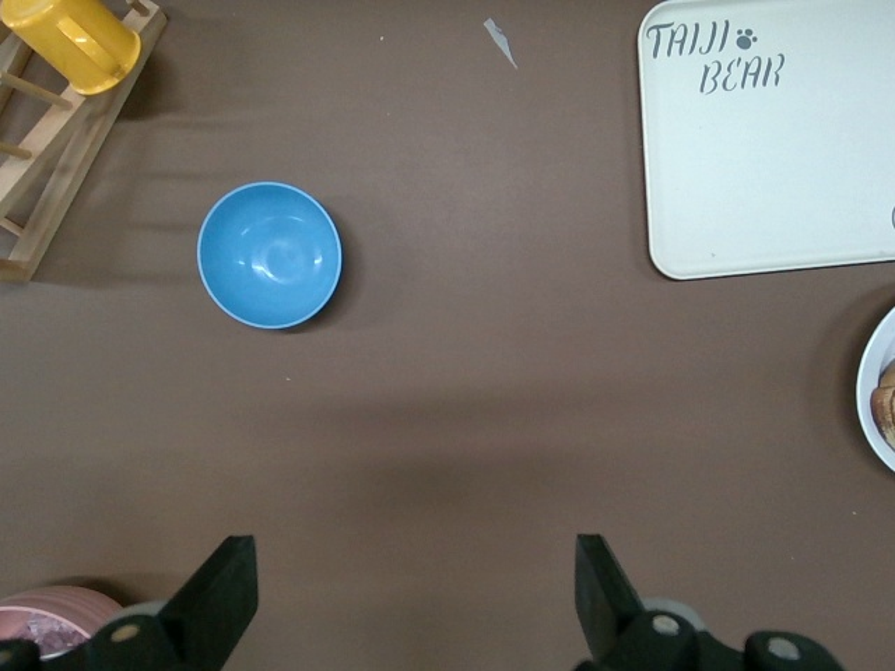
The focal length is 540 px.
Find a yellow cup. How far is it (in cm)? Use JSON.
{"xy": [79, 35], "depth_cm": 43.1}
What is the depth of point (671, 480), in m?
0.568
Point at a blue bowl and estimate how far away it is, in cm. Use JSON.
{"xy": [269, 250], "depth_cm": 53.7}
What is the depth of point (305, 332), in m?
0.557
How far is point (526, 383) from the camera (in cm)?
55.9
